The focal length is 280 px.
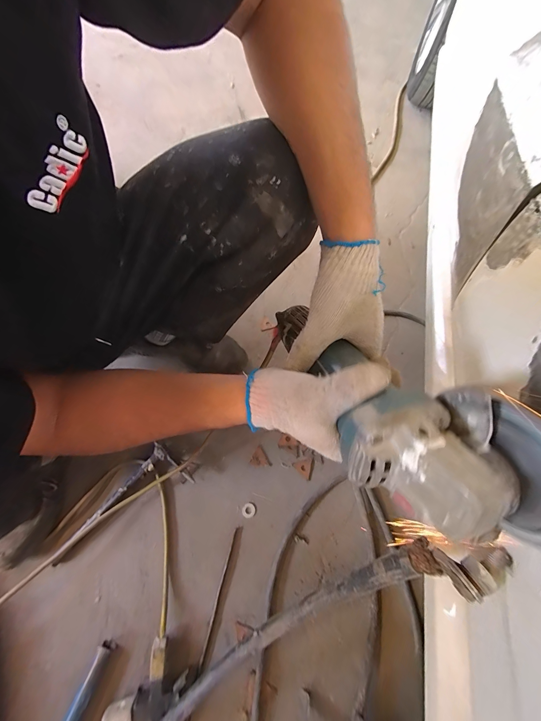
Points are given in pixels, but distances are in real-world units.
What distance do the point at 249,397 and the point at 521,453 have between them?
0.181 metres

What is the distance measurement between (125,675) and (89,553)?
0.594 feet

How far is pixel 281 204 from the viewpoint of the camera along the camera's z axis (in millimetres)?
252

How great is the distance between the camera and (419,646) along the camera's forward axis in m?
0.424

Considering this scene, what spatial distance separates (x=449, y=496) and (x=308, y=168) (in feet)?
0.836

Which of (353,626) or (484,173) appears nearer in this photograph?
(484,173)

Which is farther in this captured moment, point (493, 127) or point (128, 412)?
point (493, 127)

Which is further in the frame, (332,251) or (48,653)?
(48,653)

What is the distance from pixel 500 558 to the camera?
0.627ft

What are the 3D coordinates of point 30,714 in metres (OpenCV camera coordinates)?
(-0.344, 0.508, 0.401)

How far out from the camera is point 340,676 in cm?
42.3

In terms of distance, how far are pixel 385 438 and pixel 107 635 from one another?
56.2cm

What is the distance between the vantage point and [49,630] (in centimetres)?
44.6

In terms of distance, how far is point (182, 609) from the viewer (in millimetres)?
446

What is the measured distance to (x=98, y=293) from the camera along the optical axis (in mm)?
306

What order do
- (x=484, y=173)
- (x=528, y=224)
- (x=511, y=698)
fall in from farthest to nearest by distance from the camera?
(x=484, y=173)
(x=528, y=224)
(x=511, y=698)

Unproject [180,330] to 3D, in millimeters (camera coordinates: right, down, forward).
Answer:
(-155, -52, 482)

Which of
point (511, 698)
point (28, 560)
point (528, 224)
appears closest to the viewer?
point (511, 698)

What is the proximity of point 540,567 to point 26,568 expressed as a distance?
693 mm

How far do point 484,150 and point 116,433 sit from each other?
51.7 centimetres

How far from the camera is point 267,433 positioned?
56.1 cm

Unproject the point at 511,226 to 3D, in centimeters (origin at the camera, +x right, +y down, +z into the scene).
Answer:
(22.6, -12.6, 26.3)

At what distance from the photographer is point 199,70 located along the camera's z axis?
0.988 m
